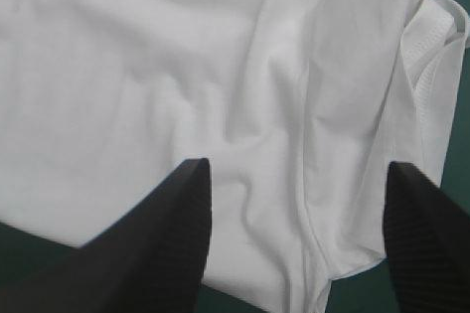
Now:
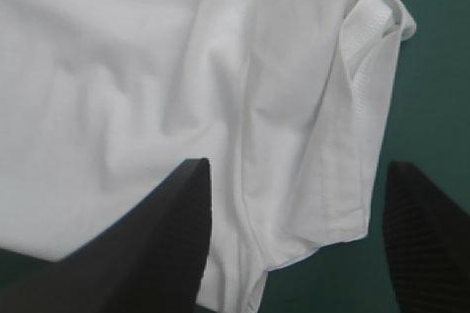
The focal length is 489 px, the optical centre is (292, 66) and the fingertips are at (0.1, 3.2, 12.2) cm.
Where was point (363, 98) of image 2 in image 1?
[426, 106]
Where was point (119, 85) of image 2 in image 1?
[184, 93]
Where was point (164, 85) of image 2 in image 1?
[227, 93]
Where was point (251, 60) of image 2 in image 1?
[311, 68]
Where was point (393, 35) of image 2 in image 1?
[457, 43]
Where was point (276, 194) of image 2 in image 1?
[339, 202]
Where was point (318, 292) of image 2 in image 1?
[383, 303]
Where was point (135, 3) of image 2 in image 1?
[198, 14]
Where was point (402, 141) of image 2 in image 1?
[467, 150]
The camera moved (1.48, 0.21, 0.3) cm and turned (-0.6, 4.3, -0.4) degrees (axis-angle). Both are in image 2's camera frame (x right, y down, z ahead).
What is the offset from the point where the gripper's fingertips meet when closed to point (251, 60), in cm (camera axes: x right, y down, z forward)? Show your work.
Match in image 1: (311, 68)
Lens distortion: small
Without the rotation = (311, 68) rotated by (0.6, -4.3, 0.4) degrees = (274, 63)
Parallax in x = 274 - 251 = 23 px
Pixels from centre = 274 - 292 = -18 px
Depth = (focal length · move right - pixels from centre · move ahead) / parallax = (489 · 1.48 - (-18) · 0.3) / 23 = (723.72 - (-5.4)) / 23 = 729.12 / 23 = 31.7 cm
Right of the camera = (x - centre x) · depth / focal length = (251 - 292) · 31.7 / 489 = -2.7 cm
Down from the camera = (y - centre y) · depth / focal length = (60 - 66) · 31.7 / 489 = -0.4 cm
From the fingertips = (right, down, depth) - fingertips = (-2.7, -0.4, 31.7) - (0.1, 3.2, 12.2) = (-2.8, -3.6, 19.5) cm
Between the fingers? no
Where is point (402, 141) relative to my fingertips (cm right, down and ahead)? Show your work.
Match in image 1: (467, 150)
Lens distortion: small, but there's too little parallax to triangulate reliably
Depth ≈ 29.9 cm
Right of the camera = (x - centre x) · depth / focal length = (402 - 292) · 29.9 / 489 = 6.7 cm
Down from the camera = (y - centre y) · depth / focal length = (141 - 66) · 29.9 / 489 = 4.6 cm
From the fingertips = (right, down, depth) - fingertips = (6.7, 4.6, 29.9) - (0.1, 3.2, 12.2) = (6.6, 1.4, 17.7) cm
Between the fingers? no
